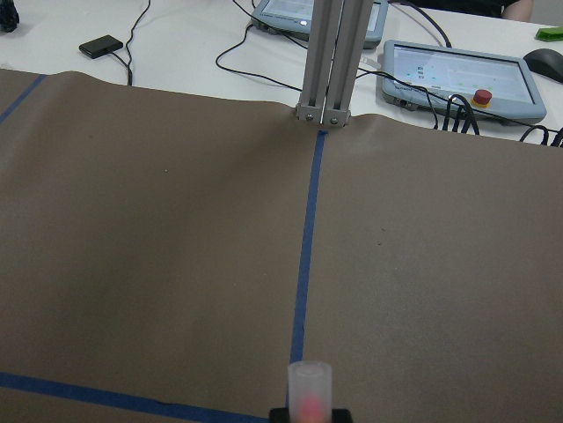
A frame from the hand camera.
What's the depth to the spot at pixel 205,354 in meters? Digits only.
0.334

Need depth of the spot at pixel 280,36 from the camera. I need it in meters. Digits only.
0.928

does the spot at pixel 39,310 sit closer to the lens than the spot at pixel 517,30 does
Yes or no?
yes

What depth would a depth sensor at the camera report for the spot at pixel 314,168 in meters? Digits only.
0.488

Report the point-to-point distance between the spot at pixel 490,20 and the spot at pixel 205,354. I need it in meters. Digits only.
1.132

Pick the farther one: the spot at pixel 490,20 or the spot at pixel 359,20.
spot at pixel 490,20

